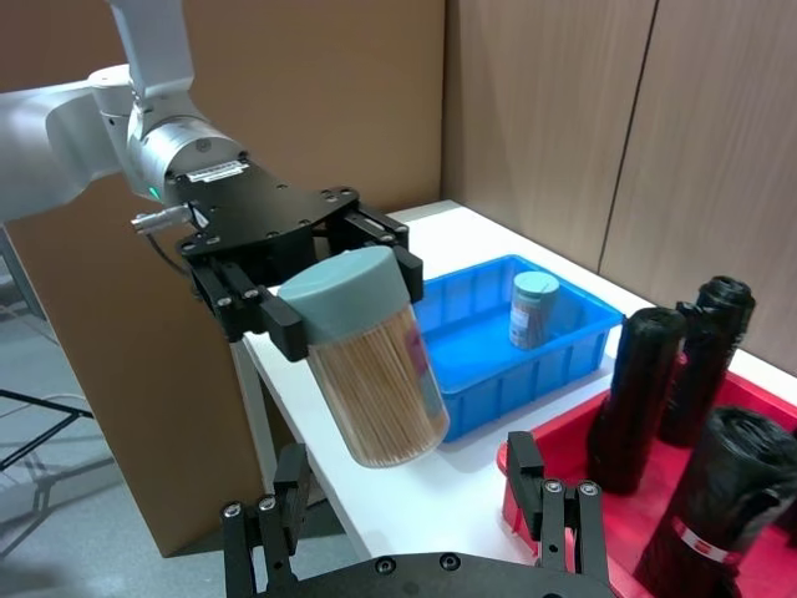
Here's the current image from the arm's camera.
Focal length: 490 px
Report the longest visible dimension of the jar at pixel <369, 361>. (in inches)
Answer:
approx. 3.4 in
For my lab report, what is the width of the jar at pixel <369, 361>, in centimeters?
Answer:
approx. 4.3 cm
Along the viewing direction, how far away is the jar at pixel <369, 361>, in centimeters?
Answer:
approx. 18.1 cm
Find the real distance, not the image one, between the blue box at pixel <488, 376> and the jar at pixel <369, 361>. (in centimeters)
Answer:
approx. 27.1 cm
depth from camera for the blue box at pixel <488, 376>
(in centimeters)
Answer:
approx. 43.2 cm
